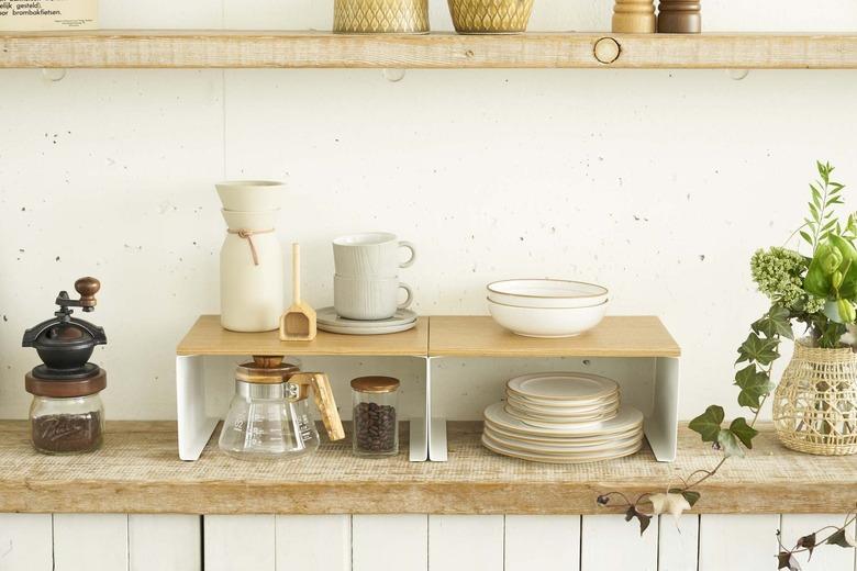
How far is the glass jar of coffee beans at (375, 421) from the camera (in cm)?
209.5
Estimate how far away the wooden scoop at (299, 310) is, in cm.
207.4
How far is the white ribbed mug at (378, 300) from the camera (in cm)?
212.3
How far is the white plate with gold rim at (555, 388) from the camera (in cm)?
217.8
